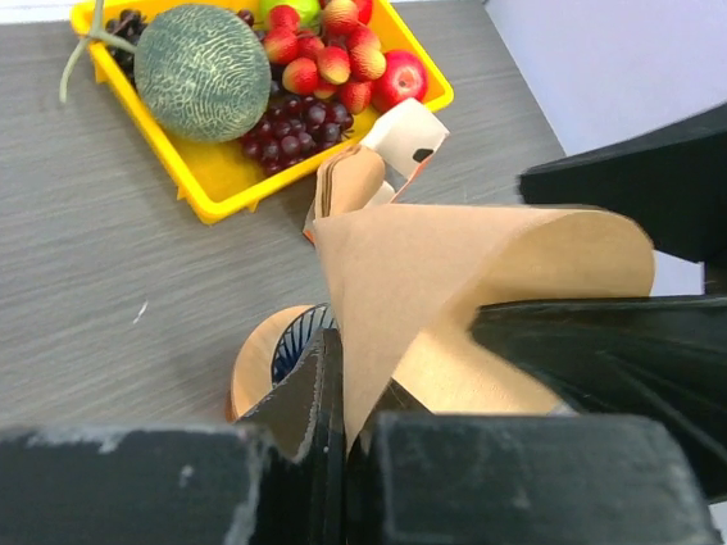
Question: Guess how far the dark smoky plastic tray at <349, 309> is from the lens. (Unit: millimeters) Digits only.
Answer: no dark smoky plastic tray visible

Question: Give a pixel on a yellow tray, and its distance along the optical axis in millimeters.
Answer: <236, 200>, 473 mm

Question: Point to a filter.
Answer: <454, 264>

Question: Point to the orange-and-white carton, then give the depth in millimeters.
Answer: <405, 136>, 553 mm

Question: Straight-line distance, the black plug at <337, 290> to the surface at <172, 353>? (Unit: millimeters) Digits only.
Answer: not in this picture

